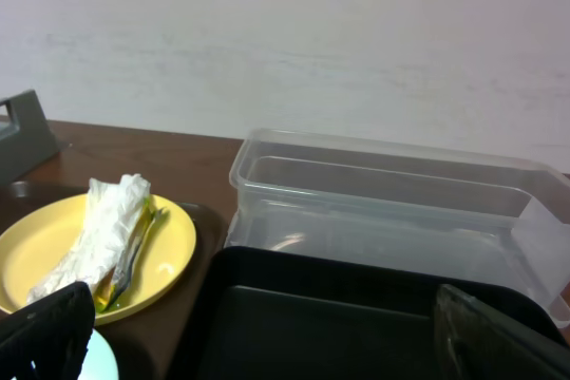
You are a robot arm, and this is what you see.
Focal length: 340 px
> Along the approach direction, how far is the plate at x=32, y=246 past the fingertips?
~21.1 cm
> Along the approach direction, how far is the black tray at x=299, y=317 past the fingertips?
~15.1 cm
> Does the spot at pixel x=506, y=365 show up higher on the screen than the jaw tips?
no
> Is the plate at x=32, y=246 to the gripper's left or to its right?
left
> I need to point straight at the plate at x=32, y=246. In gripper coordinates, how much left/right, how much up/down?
22.6 cm to the left; 12.2 cm down
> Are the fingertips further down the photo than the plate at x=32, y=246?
yes
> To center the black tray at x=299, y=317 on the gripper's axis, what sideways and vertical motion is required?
3.5 cm to the right; 15.2 cm down
